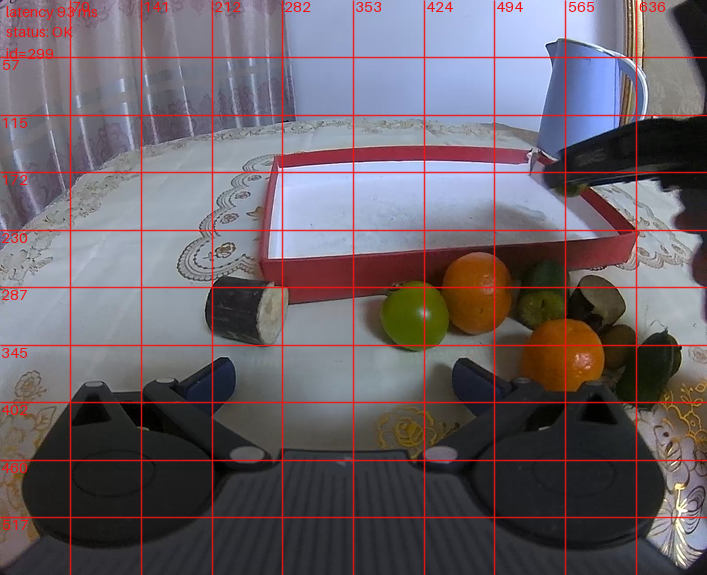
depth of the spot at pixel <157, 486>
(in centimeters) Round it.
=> 4
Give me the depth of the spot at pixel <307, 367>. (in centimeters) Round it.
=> 16
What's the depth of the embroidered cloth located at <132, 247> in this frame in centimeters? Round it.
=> 26
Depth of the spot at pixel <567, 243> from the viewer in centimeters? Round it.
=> 19
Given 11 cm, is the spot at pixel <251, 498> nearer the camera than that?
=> Yes.
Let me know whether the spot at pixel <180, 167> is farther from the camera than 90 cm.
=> No.
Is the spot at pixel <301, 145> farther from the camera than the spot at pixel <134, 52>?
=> No.
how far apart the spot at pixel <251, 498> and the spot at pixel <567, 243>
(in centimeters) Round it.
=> 23
